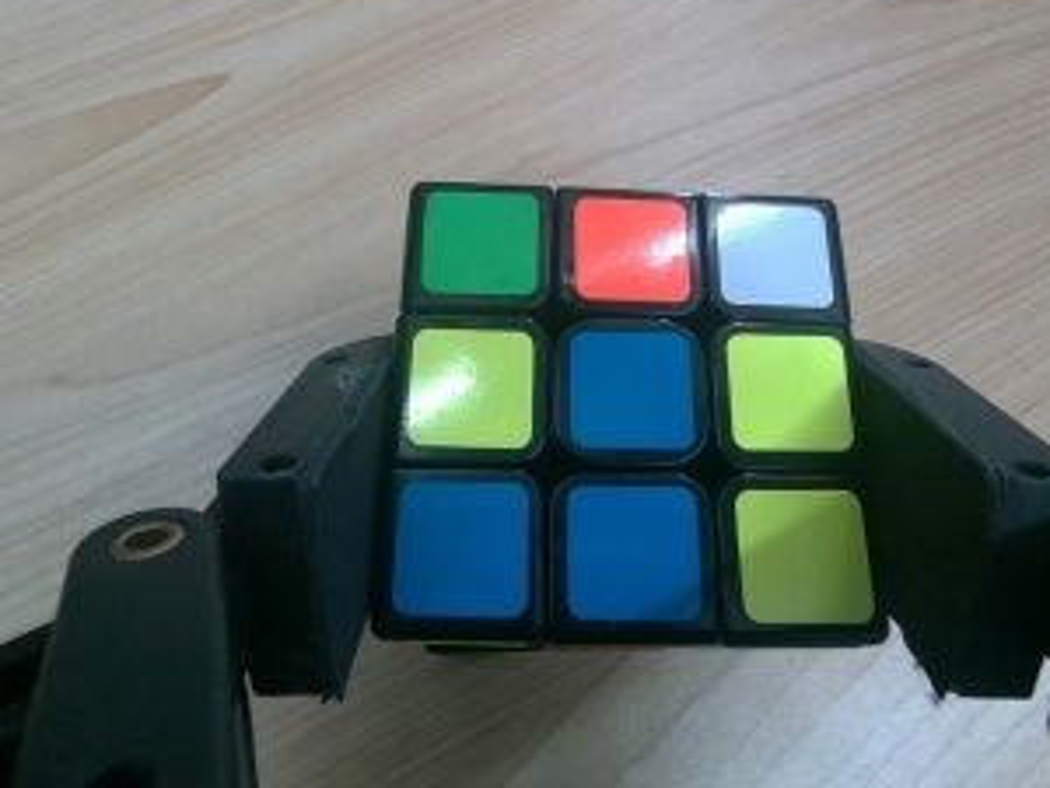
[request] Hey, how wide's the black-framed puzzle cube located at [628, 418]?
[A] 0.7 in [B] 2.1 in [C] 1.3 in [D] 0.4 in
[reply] [B] 2.1 in
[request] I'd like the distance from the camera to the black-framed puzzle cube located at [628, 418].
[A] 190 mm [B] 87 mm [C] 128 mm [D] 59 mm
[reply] [B] 87 mm
